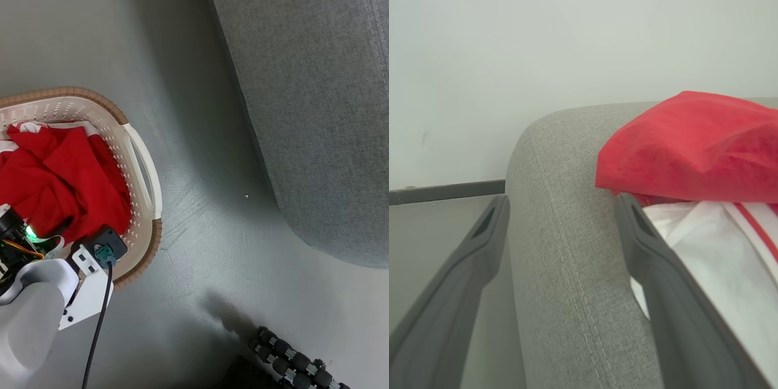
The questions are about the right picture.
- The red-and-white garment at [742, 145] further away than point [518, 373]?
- no
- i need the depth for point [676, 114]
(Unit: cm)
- 22.0 centimeters
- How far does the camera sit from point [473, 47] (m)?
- 0.542 meters
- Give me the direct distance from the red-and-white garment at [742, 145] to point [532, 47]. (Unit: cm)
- 56.8 centimeters
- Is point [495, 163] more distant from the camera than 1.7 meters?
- no
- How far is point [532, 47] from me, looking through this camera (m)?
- 0.582 meters
